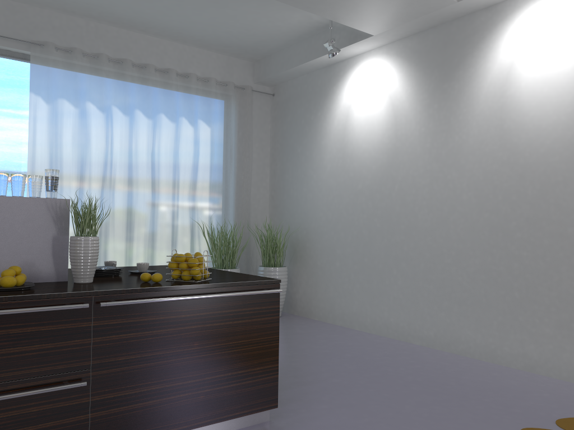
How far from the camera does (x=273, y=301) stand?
2943 millimetres

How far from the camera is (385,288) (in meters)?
5.39

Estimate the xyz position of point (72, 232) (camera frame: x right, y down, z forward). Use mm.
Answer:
(-2360, 194, 5471)

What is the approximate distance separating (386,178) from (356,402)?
108 inches

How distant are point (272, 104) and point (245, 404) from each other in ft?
16.9

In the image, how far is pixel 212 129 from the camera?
6.52m

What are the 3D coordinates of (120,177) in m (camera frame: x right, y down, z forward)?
(-1.95, -0.44, 5.81)

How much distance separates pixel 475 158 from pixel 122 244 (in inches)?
156

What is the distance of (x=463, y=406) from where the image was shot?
330cm

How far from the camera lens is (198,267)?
9.09 feet

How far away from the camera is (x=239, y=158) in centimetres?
684

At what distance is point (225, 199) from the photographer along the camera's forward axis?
6657 mm

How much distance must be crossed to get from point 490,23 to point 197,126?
3.64 meters

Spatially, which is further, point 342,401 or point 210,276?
point 342,401

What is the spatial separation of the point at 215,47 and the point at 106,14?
1.44 metres

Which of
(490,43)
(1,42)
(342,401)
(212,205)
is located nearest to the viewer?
(342,401)

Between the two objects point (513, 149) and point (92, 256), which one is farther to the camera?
point (513, 149)

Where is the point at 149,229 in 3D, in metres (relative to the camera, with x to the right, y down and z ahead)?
(-1.66, 0.17, 6.01)

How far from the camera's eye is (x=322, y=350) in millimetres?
4742

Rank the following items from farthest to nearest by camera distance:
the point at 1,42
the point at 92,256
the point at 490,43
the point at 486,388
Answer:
the point at 1,42
the point at 490,43
the point at 486,388
the point at 92,256

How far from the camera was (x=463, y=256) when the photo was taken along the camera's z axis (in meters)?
4.64

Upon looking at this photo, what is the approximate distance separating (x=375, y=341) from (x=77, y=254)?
3.45m

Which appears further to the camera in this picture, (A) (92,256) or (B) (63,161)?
(B) (63,161)
